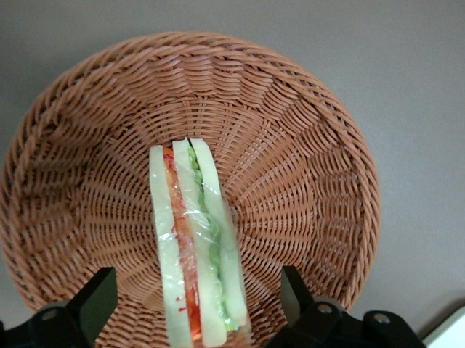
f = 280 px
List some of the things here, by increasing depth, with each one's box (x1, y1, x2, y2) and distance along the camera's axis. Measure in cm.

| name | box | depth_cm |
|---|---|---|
| wrapped sandwich | [150, 138, 248, 348] | 17.4 |
| brown wicker basket | [0, 33, 380, 347] | 25.4 |

